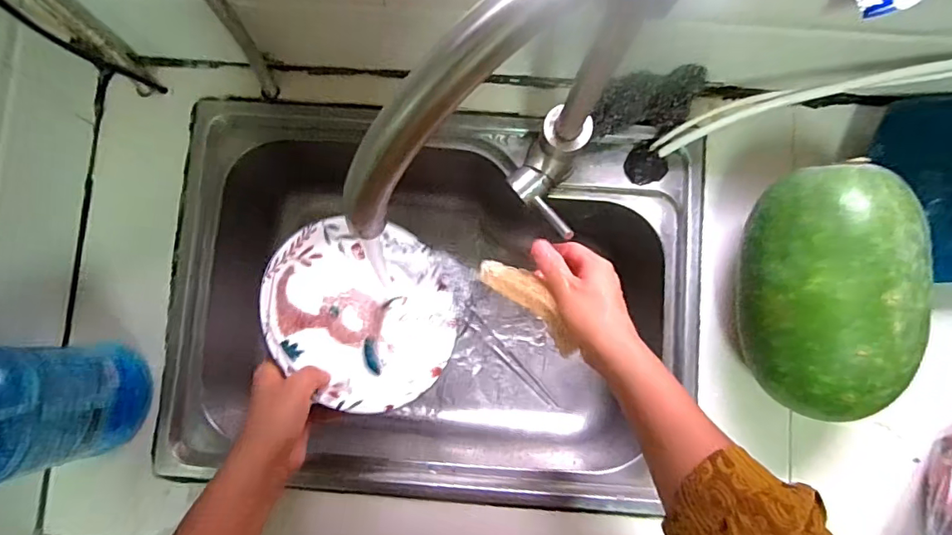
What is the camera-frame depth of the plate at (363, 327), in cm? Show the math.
Opposite edges: (258, 312), (459, 312)
Actual span across the view ≈ 20.2 cm
Span in pixels = 459 - 258 = 201 px
Focal length ≈ 500 px
Depth = focal length * actual span / span in pixels = 500 * 20.2 / 201 = 50.2 cm
